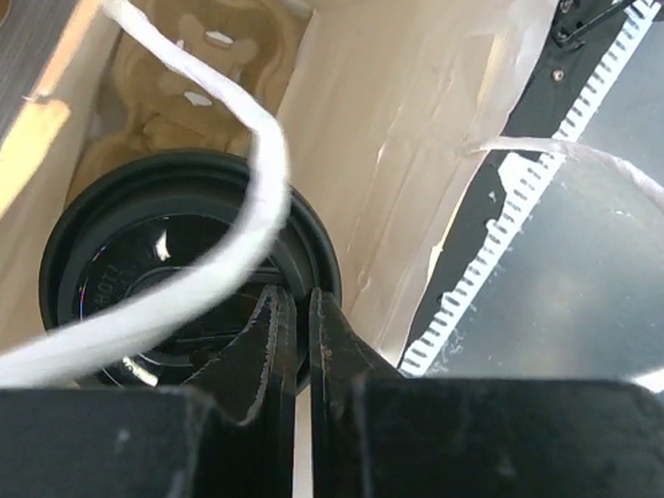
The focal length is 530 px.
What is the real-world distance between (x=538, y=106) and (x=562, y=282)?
16.6 centimetres

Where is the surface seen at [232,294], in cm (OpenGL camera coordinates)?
(-2.7, -1.2, -14.5)

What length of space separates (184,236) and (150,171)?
2.0 centimetres

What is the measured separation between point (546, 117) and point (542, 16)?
31.4 centimetres

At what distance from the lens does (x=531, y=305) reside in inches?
19.60

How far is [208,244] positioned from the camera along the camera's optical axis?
146mm

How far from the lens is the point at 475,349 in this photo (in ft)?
1.62

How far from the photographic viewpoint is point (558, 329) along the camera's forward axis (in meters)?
0.51

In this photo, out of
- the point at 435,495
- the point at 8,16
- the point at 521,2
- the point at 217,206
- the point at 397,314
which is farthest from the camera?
the point at 8,16

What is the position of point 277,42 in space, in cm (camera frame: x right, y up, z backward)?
(-3.6, 13.6, -34.1)

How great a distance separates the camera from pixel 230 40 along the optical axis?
0.35 meters

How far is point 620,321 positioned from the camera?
52.8 cm

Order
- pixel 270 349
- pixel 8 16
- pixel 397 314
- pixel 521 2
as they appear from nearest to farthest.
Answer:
pixel 270 349
pixel 521 2
pixel 397 314
pixel 8 16

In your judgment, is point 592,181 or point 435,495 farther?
point 592,181

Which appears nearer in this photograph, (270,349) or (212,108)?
(270,349)

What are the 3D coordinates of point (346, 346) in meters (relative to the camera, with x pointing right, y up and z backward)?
(0.003, -0.018, -0.097)

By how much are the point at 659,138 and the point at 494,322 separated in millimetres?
228

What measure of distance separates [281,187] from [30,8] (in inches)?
12.08

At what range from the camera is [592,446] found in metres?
0.03

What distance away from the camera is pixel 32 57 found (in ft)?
1.13

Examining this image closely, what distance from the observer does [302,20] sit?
1.135 feet

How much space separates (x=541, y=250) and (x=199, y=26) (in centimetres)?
34.8

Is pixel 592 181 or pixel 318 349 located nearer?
pixel 318 349
